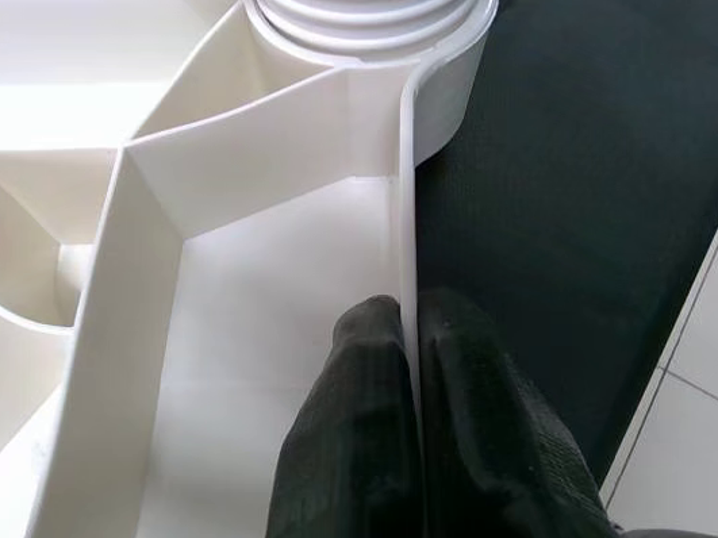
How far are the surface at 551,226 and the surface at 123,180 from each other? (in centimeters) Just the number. 11.4
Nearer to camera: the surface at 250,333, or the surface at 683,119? surface at 250,333
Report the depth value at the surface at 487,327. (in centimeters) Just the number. 7.6
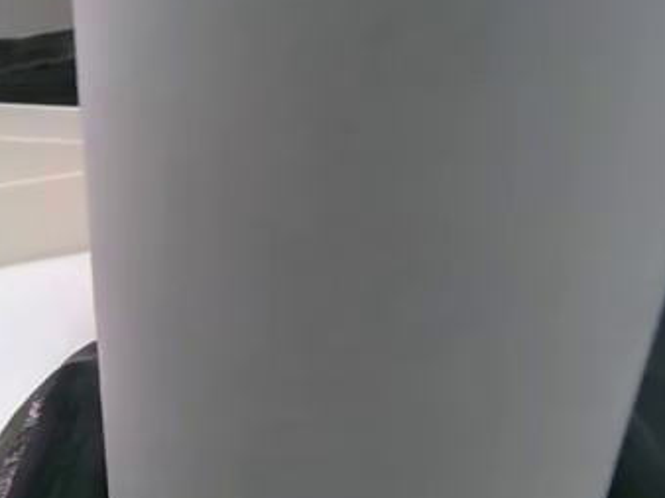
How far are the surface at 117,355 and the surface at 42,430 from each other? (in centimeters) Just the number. 1.7
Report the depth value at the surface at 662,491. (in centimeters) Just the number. 6.3
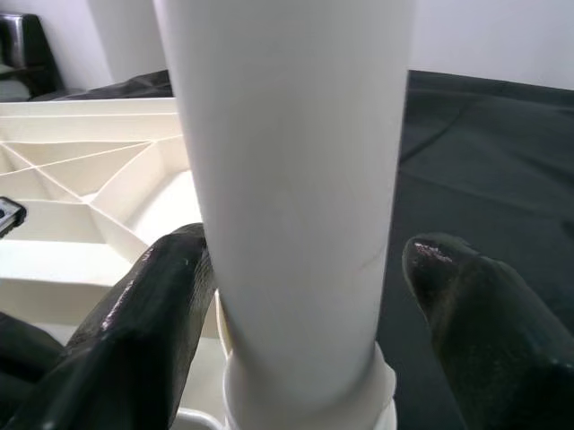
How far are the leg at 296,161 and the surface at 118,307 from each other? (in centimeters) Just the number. 3.9
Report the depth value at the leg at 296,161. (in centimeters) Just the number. 5.0
